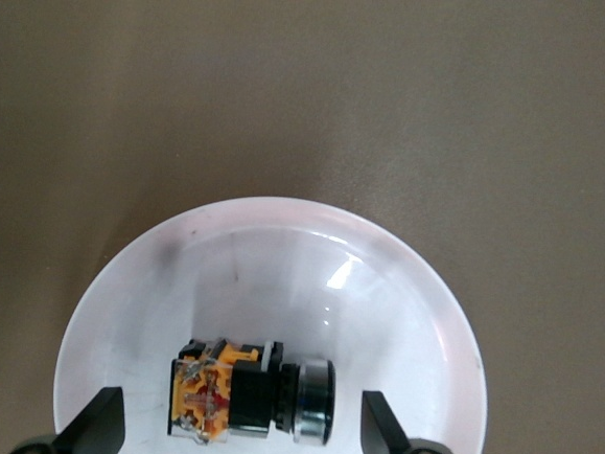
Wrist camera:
range to the orange switch at pixel x=250, y=403 (centimeters) = 16
